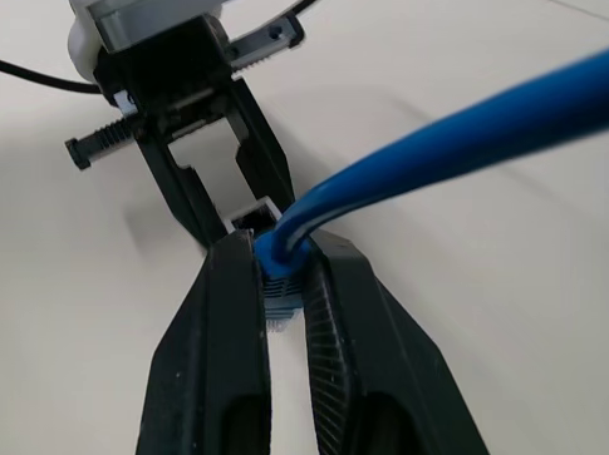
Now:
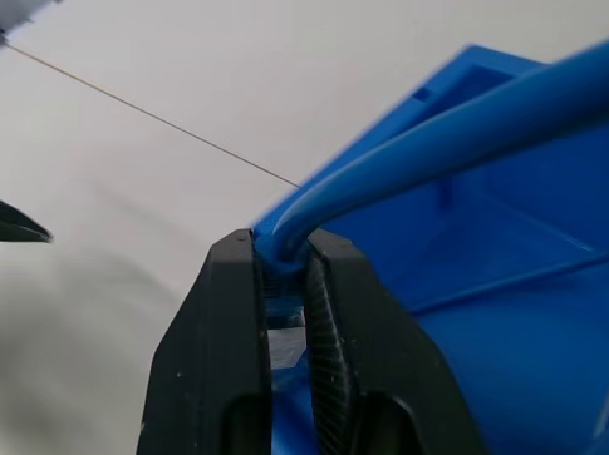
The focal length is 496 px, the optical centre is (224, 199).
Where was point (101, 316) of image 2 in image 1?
[443, 105]
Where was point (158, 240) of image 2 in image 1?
[510, 64]
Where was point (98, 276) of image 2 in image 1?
[435, 76]
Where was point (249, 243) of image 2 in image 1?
on the gripper
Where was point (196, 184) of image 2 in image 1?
[555, 32]
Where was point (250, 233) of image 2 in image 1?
on the gripper
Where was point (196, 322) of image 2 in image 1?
on the gripper
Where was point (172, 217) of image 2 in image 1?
[526, 51]
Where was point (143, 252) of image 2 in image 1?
[491, 69]
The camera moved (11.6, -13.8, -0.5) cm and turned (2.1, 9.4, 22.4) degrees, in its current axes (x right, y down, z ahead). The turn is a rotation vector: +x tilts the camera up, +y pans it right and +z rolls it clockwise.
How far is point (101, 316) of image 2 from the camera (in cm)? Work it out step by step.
Match in image 1: (443, 105)
Lens distortion: small
With the camera's turn undone = (443, 105) rotated by (-2.1, -9.4, -22.4) degrees = (307, 71)
Shift in y = 71 - 316 = -245 px
Pixels from centre = 71 - 199 = -128 px
Depth = (focal length * move down - pixels from centre * move ahead) / shift = (496 * (-13.8) - (-128) * (-0.5)) / (-245) = (-6844.8 - 64) / (-245) = -6908.8 / (-245) = 28.2 cm
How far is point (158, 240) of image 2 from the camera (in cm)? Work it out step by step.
Match in image 1: (510, 64)
Lens distortion: small
With the camera's turn undone = (510, 64) rotated by (-2.1, -9.4, -22.4) degrees = (347, 15)
Shift in y = 15 - 240 = -225 px
Pixels from centre = 15 - 199 = -184 px
Depth = (focal length * move down - pixels from centre * move ahead) / shift = (496 * (-13.8) - (-184) * (-0.5)) / (-225) = (-6844.8 - 92) / (-225) = -6936.8 / (-225) = 30.8 cm
